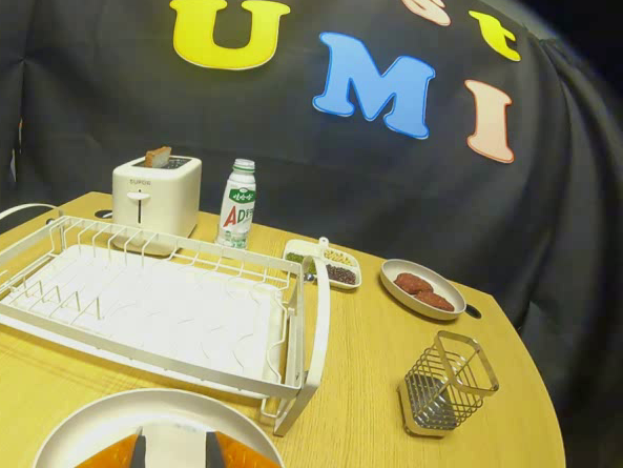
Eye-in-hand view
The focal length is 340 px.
Q: For my depth test, please say which of the round white plate near (96, 427) and the surface at (408, 103) is the farther object.
A: That's the surface at (408, 103).
Q: Depth ordering question: the surface at (462, 299) in front of the surface at (163, 431) relative to the camera? (yes/no)
A: No
Q: How far does the camera sit from the surface at (307, 194)?
A: Roughly 971 millimeters.
Q: Give me the range from the camera to the surface at (27, 343).
A: It's about 252 millimeters away.
Q: farther from camera: the surface at (25, 85) or the surface at (70, 258)?
A: The surface at (25, 85) is more distant.
